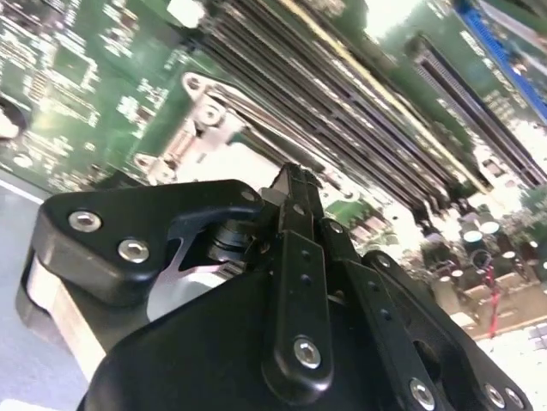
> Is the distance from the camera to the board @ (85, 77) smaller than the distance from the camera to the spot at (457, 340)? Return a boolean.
false
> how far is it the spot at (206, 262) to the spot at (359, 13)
They're about 102 millimeters apart.
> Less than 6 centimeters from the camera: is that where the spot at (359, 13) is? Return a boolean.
false
